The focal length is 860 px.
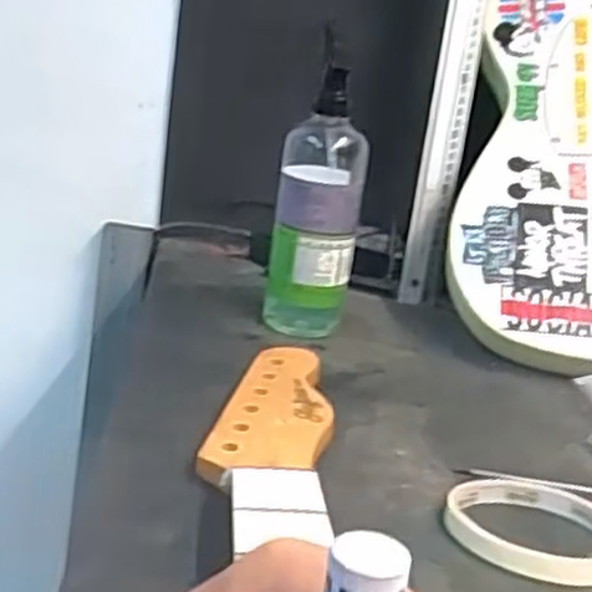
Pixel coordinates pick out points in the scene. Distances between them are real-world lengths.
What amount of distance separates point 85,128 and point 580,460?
2.248 feet

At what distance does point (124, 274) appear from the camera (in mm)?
851

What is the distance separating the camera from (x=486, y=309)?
681 mm

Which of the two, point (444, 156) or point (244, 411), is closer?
point (244, 411)

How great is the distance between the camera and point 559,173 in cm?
72.9

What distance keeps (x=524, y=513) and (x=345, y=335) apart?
26.2cm

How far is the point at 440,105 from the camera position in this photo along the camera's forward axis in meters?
0.81

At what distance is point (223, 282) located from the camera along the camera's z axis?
0.82 metres

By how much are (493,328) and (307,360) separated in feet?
0.54

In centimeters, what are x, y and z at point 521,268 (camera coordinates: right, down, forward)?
(18.1, -2.2, 69.5)

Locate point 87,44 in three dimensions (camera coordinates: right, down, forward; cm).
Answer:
(-22.3, -26.9, 92.3)

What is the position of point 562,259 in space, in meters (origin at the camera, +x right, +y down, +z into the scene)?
(0.215, -0.029, 0.698)

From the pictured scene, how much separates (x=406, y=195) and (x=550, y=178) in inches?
5.86

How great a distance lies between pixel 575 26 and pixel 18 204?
2.191ft

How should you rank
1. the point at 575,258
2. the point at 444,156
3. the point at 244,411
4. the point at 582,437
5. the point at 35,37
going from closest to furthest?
the point at 244,411 < the point at 582,437 < the point at 575,258 < the point at 444,156 < the point at 35,37

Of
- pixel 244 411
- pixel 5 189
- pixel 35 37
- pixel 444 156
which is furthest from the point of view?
pixel 5 189

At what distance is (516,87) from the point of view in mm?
774

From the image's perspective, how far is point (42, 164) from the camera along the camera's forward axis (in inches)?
41.02

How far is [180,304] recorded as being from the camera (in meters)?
0.76

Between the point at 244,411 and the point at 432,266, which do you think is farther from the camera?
the point at 432,266

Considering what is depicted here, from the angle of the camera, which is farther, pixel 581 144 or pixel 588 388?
pixel 581 144

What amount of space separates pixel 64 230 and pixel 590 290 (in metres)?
0.65

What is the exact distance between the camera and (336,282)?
27.05 inches
